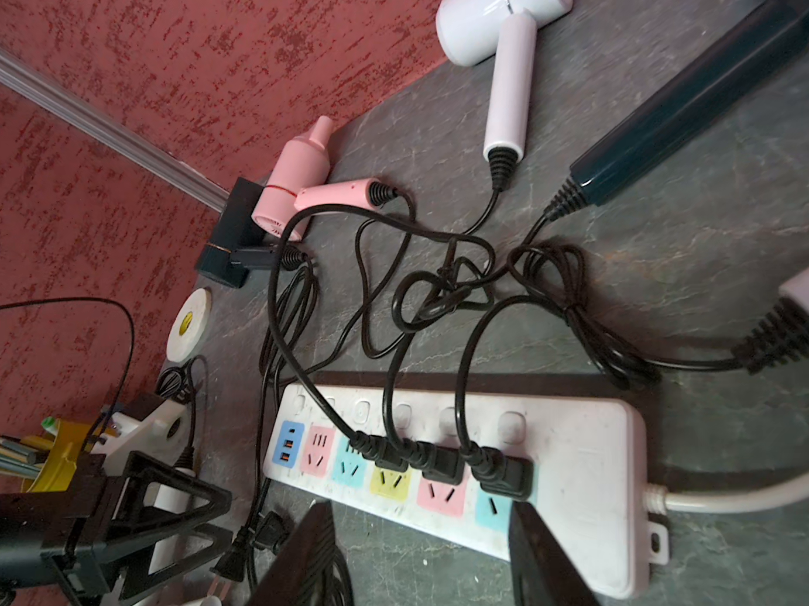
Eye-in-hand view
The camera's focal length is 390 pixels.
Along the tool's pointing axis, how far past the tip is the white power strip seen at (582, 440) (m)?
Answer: 0.08 m
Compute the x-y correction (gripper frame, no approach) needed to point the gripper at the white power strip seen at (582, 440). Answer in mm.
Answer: 78 mm right, 55 mm down
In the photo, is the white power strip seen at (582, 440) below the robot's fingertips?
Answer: no
